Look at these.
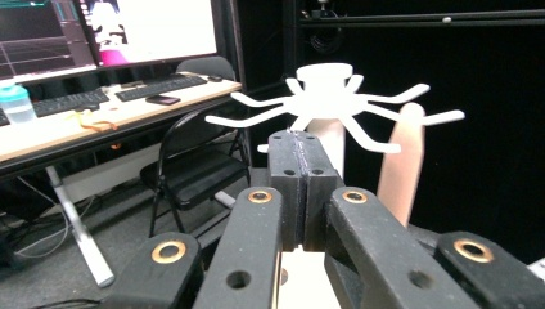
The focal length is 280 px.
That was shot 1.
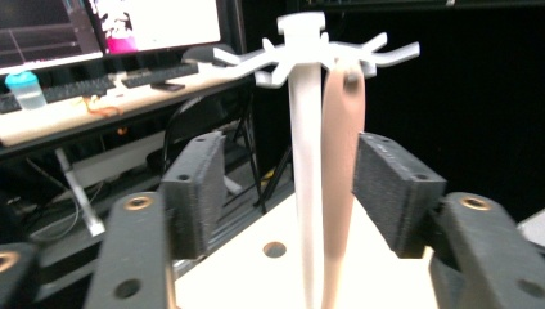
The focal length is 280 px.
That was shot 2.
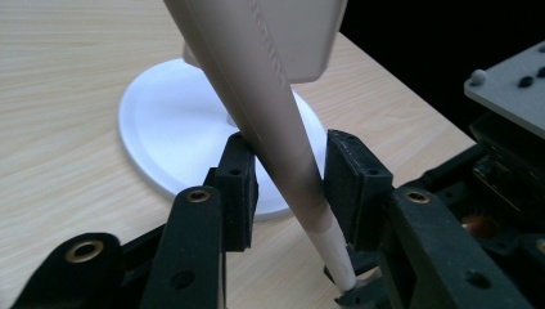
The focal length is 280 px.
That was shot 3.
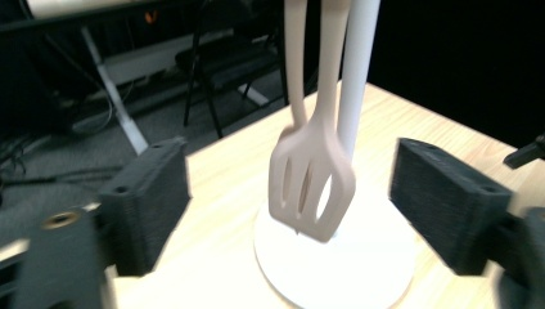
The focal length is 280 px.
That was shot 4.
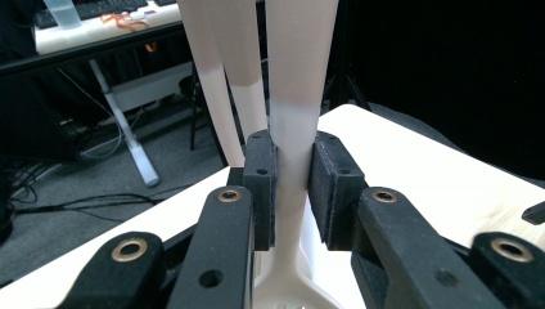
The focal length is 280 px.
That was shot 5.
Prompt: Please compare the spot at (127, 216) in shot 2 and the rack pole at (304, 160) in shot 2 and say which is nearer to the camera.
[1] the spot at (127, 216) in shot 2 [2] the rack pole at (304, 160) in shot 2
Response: [1]

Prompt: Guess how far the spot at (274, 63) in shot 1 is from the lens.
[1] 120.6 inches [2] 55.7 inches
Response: [2]

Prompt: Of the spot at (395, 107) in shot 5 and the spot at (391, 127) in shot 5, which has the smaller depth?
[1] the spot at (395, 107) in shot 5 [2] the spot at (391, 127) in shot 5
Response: [2]

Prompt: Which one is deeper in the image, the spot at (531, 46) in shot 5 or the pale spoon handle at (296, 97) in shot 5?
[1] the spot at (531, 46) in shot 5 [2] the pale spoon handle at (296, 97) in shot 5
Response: [1]

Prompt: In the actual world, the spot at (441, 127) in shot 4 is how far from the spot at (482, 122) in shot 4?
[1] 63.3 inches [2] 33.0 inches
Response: [2]

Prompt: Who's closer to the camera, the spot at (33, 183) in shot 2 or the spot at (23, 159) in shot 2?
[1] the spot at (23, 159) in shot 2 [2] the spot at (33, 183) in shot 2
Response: [1]

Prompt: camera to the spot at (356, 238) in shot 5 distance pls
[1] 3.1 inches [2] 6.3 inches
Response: [1]

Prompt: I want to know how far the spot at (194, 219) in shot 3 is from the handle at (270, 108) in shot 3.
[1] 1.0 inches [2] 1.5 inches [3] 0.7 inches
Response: [2]

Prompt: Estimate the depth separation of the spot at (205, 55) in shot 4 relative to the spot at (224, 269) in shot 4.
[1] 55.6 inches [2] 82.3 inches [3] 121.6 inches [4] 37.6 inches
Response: [4]

